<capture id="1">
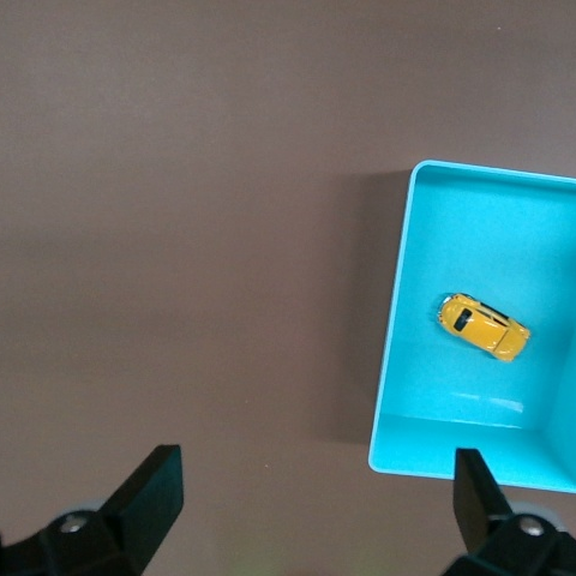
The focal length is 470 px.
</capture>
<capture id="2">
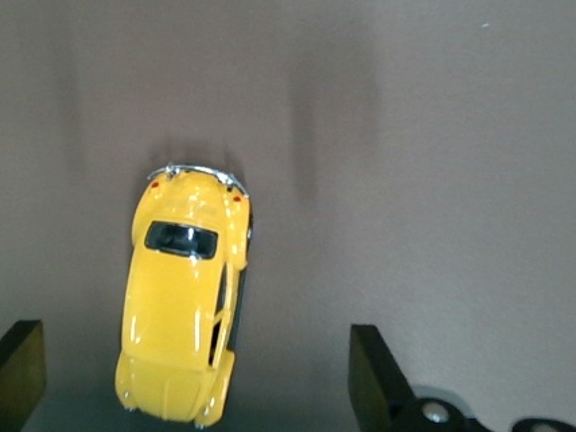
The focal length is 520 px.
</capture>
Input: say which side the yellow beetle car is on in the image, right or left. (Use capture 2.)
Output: Left
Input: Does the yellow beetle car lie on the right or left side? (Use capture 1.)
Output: Right
